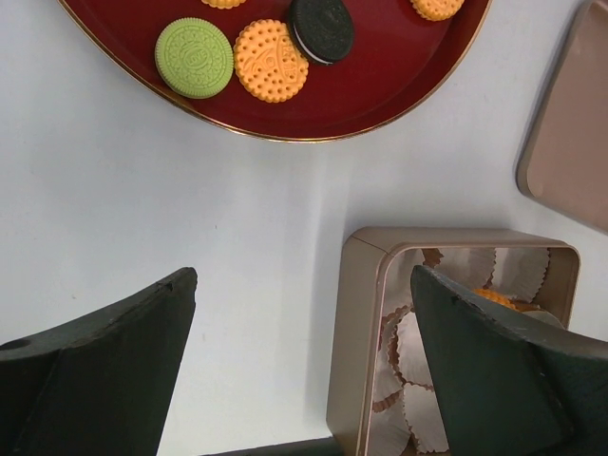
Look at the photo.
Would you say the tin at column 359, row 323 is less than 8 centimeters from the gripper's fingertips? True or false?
False.
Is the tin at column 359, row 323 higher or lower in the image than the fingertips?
Lower.
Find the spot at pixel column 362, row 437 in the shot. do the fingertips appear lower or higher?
Higher.
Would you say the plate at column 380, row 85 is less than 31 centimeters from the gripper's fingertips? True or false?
True.
